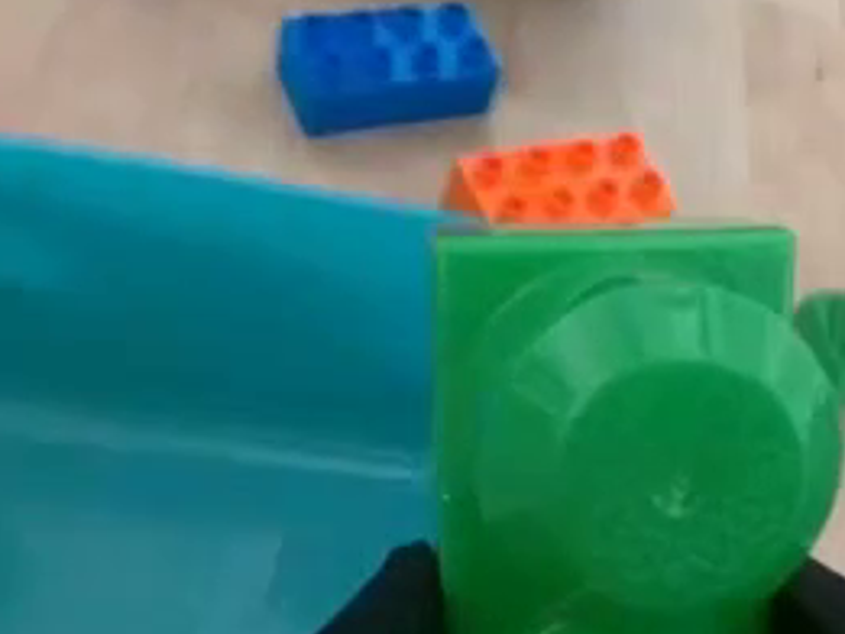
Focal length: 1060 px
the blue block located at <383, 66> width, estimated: 1.5 inches
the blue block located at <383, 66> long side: 2.7 inches
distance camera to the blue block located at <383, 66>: 12.7 inches
